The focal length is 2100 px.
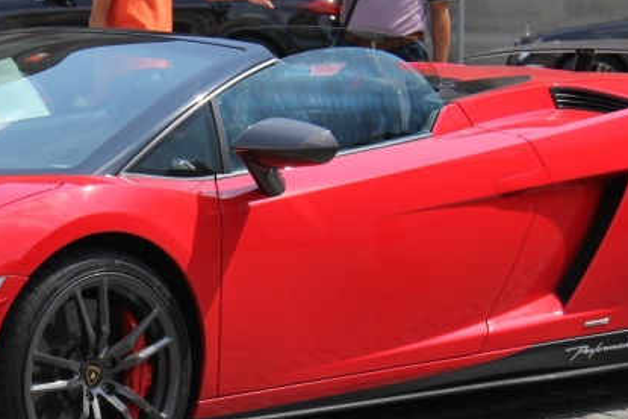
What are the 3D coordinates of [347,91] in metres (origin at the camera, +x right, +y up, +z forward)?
(0.10, 0.36, 6.49)

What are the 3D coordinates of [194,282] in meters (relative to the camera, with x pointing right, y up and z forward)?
(-0.33, -0.20, 5.76)

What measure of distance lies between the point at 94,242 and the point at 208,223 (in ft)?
1.27

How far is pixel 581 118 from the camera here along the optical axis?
6890mm

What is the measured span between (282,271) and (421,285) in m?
0.54

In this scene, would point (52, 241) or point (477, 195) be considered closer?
point (52, 241)

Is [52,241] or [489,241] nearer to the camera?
[52,241]

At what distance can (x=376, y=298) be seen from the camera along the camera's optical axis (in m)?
6.21

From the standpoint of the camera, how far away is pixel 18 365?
5.33 m

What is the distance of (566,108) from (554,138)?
0.43m

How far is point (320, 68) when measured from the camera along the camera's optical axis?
21.4 ft

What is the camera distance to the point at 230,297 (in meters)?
5.86

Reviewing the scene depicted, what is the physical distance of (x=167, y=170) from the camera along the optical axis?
5.90 m

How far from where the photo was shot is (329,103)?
6.44 metres

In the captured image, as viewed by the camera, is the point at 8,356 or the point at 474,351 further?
the point at 474,351

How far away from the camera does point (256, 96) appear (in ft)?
20.6

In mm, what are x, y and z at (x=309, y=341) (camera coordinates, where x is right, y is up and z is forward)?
(-14, -378, 6075)

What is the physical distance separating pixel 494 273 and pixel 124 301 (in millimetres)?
1375

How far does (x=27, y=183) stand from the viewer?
5601 millimetres

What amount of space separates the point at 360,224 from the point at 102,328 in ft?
3.17

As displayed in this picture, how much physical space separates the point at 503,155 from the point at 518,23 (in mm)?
20108
